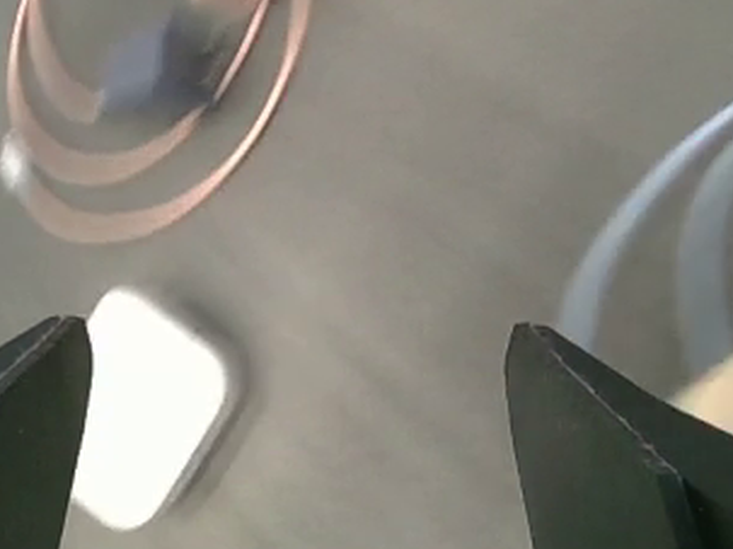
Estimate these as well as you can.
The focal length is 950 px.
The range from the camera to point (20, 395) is 4.5 in.
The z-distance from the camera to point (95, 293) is 13.7 in.
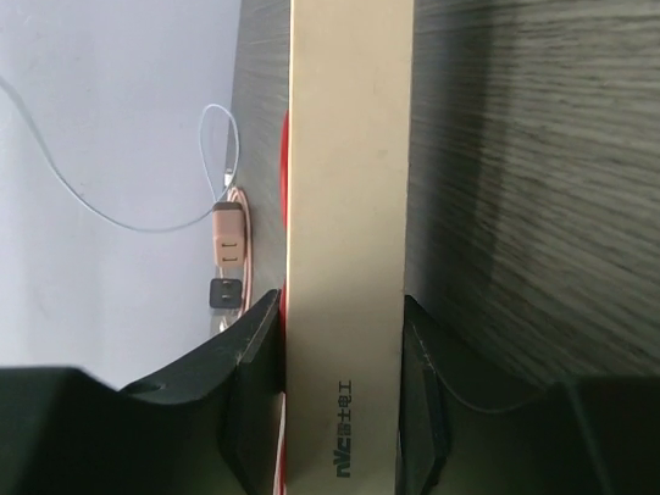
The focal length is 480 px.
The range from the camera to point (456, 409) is 2.5 in.
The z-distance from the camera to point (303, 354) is 4.5 in.
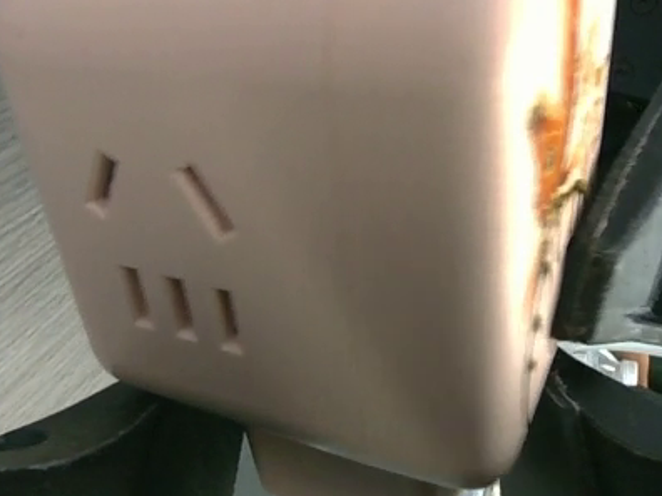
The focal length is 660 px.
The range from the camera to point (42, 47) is 2.8 in.
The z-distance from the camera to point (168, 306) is 3.3 in.
